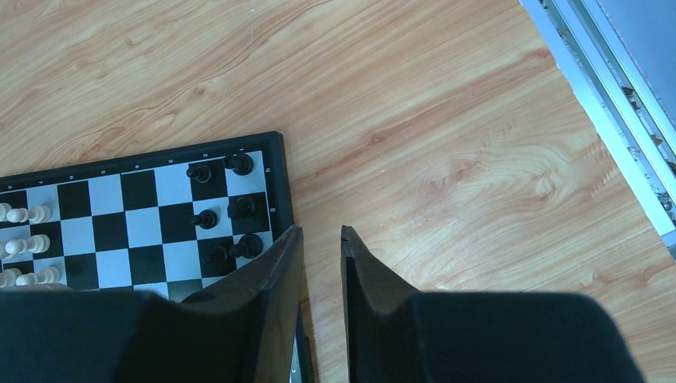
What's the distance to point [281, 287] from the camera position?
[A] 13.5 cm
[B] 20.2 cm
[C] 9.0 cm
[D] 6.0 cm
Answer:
[C]
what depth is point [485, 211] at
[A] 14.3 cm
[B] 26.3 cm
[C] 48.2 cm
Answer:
[B]
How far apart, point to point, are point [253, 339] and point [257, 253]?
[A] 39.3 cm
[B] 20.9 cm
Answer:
[B]
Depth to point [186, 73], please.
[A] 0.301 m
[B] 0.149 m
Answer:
[A]
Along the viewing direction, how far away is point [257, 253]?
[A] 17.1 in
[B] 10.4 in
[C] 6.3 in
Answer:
[B]
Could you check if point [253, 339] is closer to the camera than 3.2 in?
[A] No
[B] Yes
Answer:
[B]
